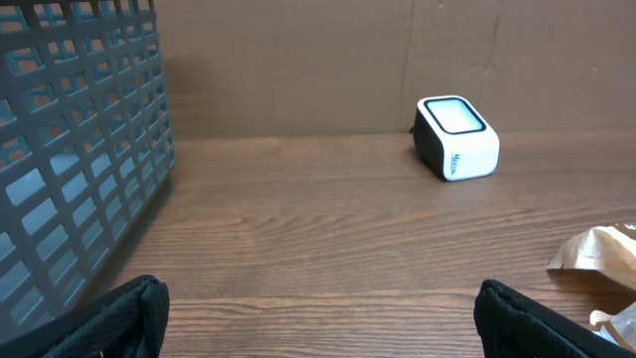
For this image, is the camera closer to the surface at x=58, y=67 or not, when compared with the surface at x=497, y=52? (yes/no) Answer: yes
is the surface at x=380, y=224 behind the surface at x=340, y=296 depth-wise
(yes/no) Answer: yes
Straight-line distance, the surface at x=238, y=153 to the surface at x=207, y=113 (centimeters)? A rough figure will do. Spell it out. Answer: twelve centimetres
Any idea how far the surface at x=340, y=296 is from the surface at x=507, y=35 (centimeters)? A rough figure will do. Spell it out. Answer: fifty-two centimetres
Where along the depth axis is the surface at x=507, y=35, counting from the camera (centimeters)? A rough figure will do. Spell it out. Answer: fifty-four centimetres
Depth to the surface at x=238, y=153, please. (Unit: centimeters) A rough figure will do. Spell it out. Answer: fifty-six centimetres
